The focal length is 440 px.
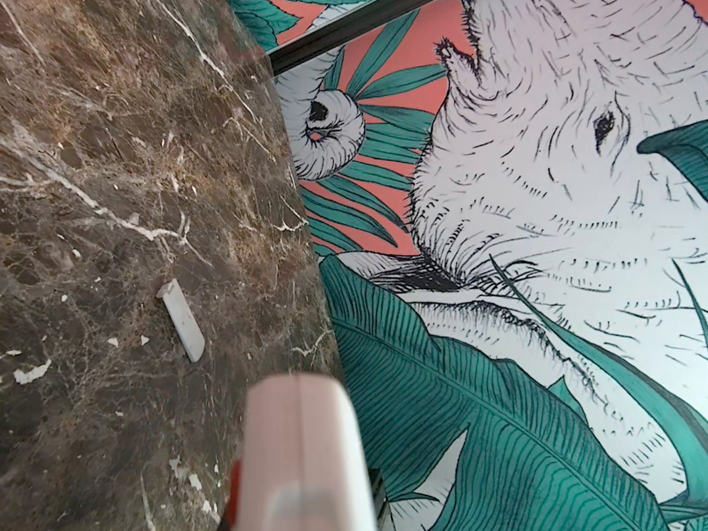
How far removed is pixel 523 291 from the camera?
74.5 centimetres

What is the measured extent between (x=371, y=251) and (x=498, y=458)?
37.1 centimetres

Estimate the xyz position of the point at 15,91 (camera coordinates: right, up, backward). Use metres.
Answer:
(-0.192, 0.093, -0.226)

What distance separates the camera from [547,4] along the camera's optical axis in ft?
2.534

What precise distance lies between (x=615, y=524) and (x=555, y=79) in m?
0.630

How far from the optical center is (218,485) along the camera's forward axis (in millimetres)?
320

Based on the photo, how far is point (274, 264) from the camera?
0.546m

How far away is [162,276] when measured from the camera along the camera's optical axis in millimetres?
317

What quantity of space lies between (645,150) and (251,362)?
650 millimetres

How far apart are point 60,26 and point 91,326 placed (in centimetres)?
19.5

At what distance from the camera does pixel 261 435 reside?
7.2 cm

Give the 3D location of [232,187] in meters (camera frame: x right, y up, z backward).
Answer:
(-0.139, 0.082, -0.483)

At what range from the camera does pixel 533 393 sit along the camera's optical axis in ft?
2.399

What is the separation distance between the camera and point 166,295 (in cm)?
30.4

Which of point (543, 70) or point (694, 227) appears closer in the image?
point (694, 227)

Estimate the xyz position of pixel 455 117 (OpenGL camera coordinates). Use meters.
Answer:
(0.164, 0.236, -0.790)

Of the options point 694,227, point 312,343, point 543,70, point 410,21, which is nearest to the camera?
point 312,343

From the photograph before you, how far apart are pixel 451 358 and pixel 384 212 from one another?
0.847 feet

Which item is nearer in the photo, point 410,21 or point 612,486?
point 612,486

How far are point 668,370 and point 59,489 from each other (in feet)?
2.515

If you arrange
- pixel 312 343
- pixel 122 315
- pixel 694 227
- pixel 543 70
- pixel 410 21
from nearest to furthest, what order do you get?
1. pixel 122 315
2. pixel 312 343
3. pixel 694 227
4. pixel 543 70
5. pixel 410 21

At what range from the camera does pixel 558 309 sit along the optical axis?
28.80 inches

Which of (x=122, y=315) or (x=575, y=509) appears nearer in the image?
(x=122, y=315)
